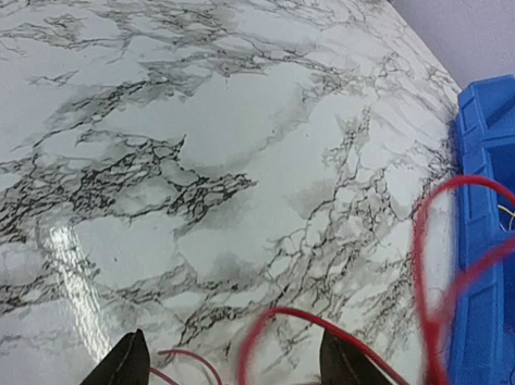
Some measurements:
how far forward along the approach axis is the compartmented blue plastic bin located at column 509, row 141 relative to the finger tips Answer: About 249 mm, forward only.
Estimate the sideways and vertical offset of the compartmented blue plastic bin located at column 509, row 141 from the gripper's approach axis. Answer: It's 310 mm right and 33 mm down in the gripper's frame.
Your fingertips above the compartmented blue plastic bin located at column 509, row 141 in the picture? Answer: No.
